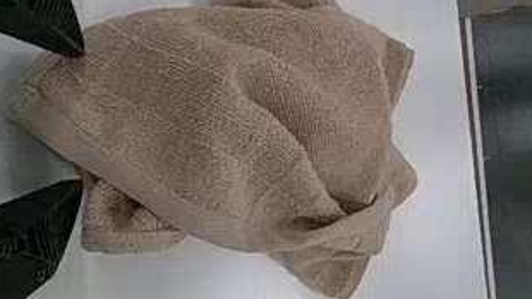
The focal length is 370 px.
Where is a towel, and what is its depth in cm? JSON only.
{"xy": [217, 115], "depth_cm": 16.7}
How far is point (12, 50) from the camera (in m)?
0.190
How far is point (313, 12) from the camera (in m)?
0.222
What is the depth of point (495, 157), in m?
2.817
